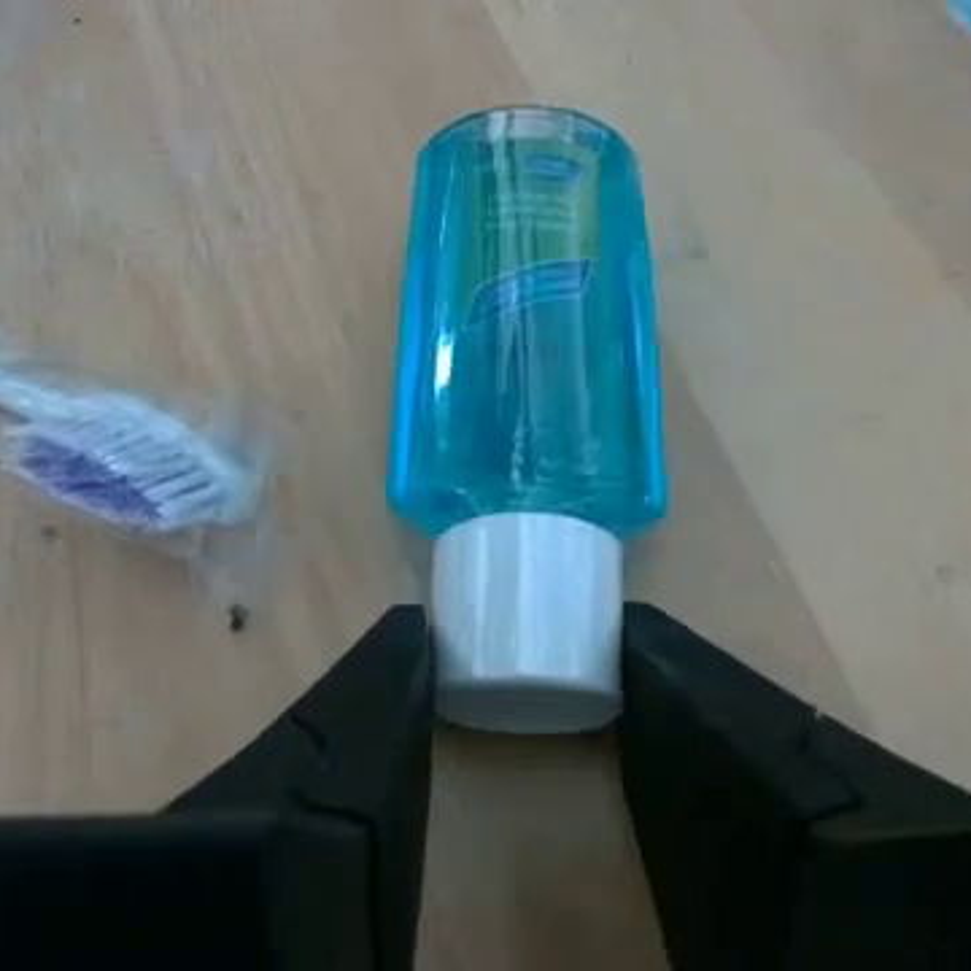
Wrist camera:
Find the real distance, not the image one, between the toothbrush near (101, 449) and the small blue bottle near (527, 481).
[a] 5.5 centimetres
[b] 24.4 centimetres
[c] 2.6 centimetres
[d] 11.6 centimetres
a
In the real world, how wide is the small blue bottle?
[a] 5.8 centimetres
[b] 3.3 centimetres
b
